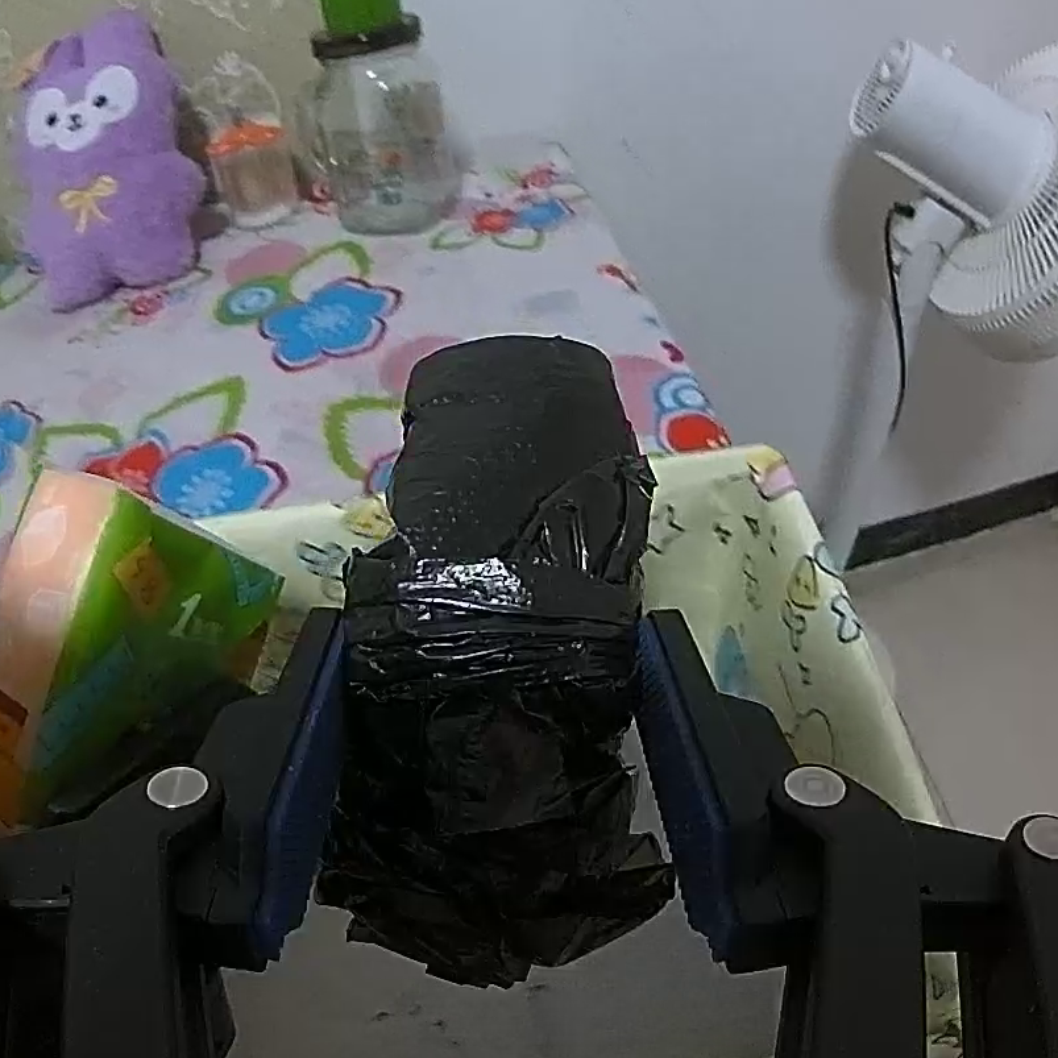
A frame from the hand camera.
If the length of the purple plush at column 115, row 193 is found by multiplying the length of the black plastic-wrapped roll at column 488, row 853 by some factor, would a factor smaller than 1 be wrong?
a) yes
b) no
a)
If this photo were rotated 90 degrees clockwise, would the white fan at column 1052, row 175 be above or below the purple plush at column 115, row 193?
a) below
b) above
a)
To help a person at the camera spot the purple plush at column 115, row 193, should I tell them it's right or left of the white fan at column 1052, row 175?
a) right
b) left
b)
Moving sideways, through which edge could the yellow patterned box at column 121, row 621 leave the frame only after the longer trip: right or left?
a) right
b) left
a)
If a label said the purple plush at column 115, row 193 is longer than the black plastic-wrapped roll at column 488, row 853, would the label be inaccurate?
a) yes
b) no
b)
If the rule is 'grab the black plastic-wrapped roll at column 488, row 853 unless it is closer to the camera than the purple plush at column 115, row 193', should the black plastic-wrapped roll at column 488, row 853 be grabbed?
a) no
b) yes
a)
